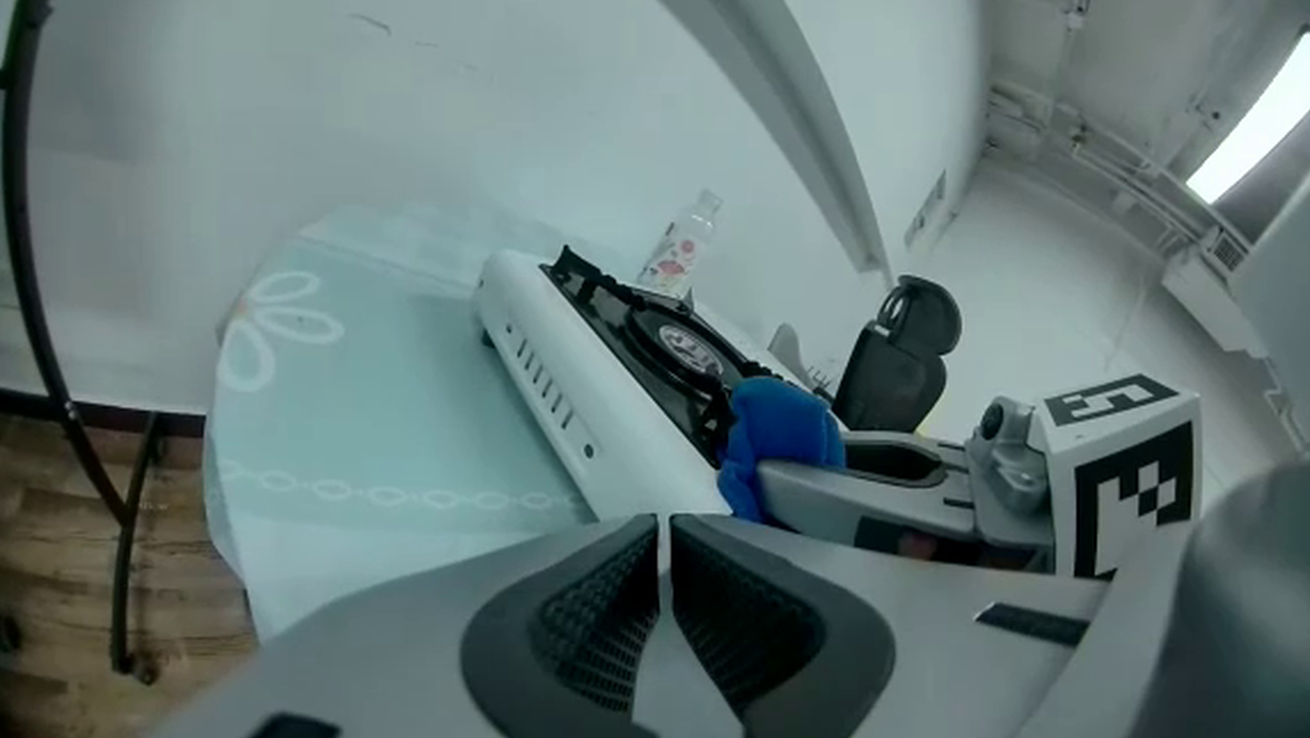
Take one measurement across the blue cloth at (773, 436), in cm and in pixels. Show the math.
Actual size ≈ 6.0 cm
Endpoints: (719, 474), (823, 403)
Size in the image = √((823 − 719)² + (474 − 403)²) = 126 px
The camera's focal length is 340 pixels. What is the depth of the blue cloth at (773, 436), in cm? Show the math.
Distance from the camera = focal length × actual size / size in the image = 340 × 6.0 / 126 = 16.2 cm
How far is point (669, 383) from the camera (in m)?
0.228
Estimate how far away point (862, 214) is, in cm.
154.7
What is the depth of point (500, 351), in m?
0.237
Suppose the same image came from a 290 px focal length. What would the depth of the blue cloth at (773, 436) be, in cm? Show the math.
Distance from the camera = focal length × actual size / size in the image = 290 × 6.0 / 126 = 13.8 cm
